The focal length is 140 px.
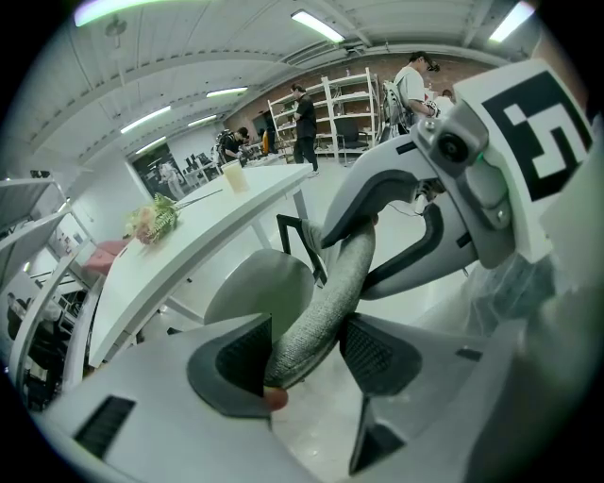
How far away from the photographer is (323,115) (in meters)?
2.993

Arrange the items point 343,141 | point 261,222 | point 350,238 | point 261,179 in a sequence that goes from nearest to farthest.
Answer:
1. point 350,238
2. point 261,179
3. point 261,222
4. point 343,141

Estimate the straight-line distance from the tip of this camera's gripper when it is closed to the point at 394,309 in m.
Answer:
0.926

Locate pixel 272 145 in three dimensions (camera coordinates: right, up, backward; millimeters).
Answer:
(-922, 2832, -3611)

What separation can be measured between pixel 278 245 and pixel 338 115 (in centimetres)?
342.0

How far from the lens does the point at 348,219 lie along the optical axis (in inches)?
4.47

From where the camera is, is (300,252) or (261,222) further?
(261,222)

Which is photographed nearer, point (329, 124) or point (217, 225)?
point (217, 225)

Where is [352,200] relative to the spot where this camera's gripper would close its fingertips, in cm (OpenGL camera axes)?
(3.0, 8.7, 0.3)

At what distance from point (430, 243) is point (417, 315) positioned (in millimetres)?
968

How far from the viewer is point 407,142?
0.260ft

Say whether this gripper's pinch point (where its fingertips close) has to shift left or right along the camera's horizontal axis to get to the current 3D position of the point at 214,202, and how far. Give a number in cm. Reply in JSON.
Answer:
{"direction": "left", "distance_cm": 26.8}

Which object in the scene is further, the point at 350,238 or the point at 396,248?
the point at 396,248

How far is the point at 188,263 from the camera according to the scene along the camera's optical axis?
0.825 ft

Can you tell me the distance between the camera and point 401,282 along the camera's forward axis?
0.296 feet

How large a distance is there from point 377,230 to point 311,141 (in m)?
1.955

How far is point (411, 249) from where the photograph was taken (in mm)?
95

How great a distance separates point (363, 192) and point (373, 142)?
137.29 inches

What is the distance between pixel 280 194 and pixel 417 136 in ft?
1.225

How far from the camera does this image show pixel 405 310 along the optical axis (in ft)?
2.392

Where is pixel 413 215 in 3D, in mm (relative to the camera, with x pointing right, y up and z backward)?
(1139, 286, -1251)

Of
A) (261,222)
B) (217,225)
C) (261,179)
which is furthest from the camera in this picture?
(261,222)

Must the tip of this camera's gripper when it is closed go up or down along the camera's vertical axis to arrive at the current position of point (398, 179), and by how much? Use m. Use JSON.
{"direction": "up", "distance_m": 0.101}

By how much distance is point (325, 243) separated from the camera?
127 millimetres

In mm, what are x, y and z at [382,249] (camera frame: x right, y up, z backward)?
(649, -54, -1087)

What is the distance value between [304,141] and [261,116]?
341.0 cm

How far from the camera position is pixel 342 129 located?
243.8 centimetres
